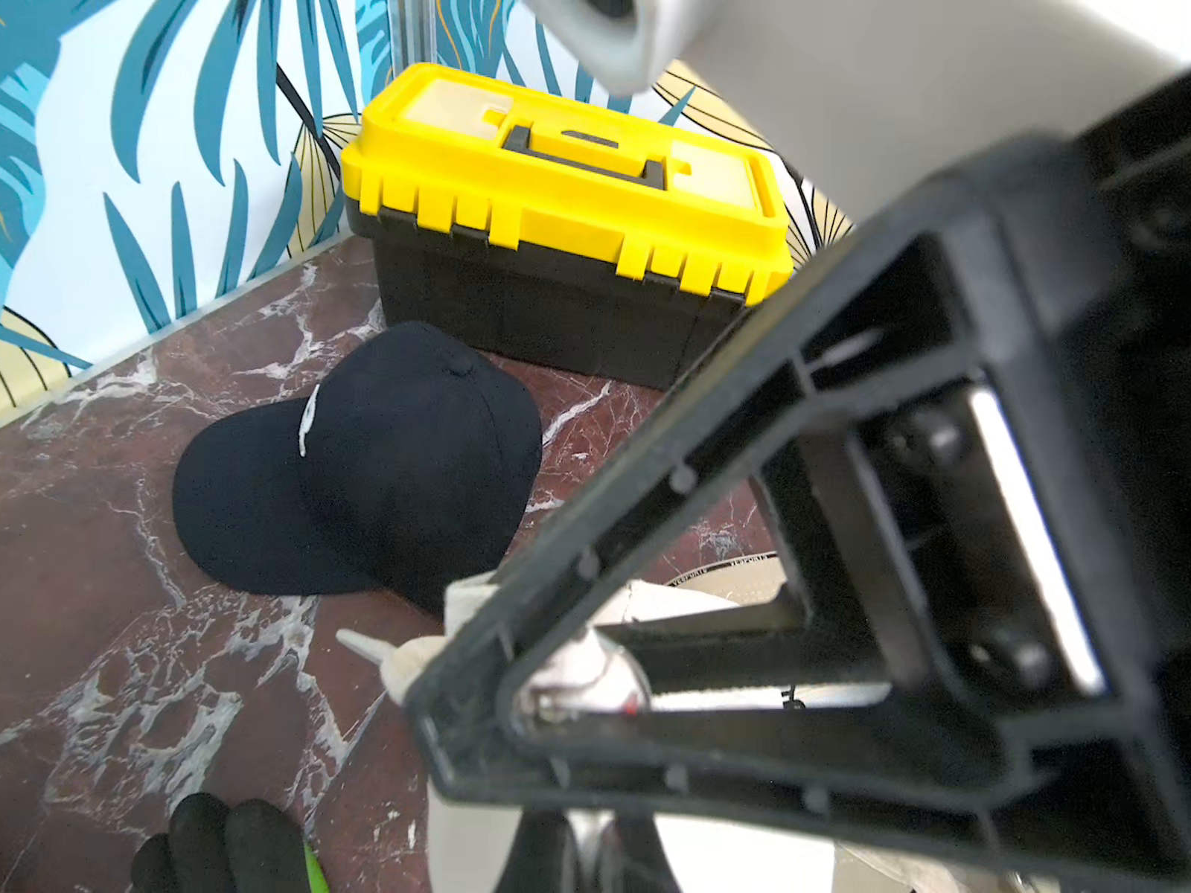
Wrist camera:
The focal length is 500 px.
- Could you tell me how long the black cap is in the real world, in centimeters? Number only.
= 24.8
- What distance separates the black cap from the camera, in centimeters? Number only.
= 29.3
